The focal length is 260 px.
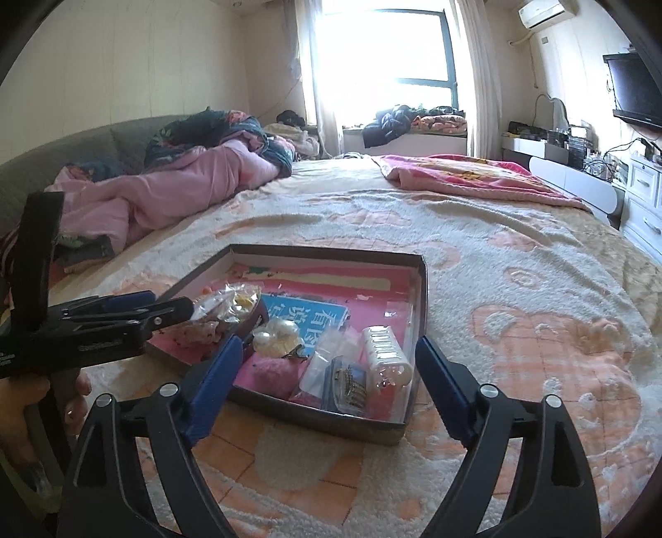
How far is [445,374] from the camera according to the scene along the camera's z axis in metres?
0.08

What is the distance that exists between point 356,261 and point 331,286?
0.05 metres

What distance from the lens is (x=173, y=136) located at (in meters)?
0.98

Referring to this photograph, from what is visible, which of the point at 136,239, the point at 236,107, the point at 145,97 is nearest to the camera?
the point at 136,239

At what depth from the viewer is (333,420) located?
0.459 feet

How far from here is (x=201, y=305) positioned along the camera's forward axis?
0.23m

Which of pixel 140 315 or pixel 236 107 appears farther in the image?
pixel 236 107

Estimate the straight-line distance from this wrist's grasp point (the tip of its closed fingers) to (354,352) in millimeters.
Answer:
94

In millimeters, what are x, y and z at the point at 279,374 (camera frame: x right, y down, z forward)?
(-36, 77, 177)

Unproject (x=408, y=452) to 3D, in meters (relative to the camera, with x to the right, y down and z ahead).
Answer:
(0.055, 0.124, 0.135)

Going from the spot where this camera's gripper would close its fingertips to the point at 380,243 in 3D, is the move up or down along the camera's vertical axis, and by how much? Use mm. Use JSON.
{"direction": "up", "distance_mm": 86}

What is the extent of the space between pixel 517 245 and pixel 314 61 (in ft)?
8.89

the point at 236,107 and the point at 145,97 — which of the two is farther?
the point at 236,107

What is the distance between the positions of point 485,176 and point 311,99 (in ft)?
7.18

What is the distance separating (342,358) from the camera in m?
0.18

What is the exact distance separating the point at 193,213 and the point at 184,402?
0.86 m

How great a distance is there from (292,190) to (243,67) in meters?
2.68

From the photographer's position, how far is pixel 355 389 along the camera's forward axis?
163 mm

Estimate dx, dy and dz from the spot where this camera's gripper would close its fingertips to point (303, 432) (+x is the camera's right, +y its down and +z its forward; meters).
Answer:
(-0.019, 0.081, 0.029)

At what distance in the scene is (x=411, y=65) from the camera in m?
2.33

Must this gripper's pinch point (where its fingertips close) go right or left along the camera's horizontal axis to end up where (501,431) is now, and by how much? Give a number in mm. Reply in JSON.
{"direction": "right", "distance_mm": 46}

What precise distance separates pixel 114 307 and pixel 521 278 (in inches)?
19.25

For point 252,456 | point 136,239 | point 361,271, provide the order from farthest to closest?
point 136,239 > point 361,271 > point 252,456

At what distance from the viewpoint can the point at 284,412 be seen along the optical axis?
0.508 feet

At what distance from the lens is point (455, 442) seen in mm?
133

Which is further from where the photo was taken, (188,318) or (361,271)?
(361,271)

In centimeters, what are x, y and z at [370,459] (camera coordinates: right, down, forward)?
(2.8, 12.7, 13.5)
